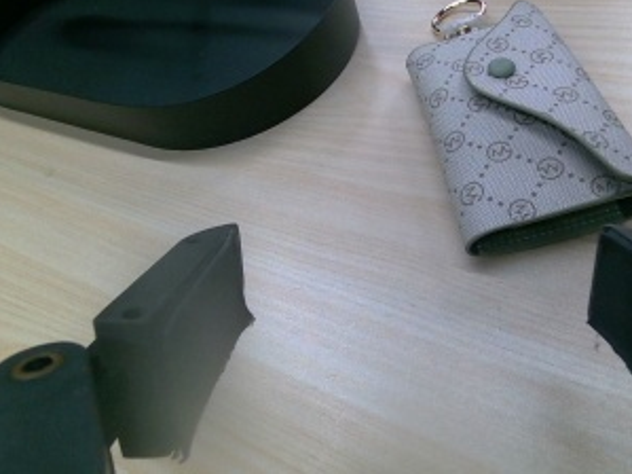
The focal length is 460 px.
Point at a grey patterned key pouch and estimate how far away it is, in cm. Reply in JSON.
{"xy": [552, 176], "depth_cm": 15.1}
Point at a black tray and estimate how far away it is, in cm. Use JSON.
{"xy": [165, 56], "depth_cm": 27.8}
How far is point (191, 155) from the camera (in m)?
0.225
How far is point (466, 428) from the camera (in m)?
0.134
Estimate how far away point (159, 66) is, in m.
0.272
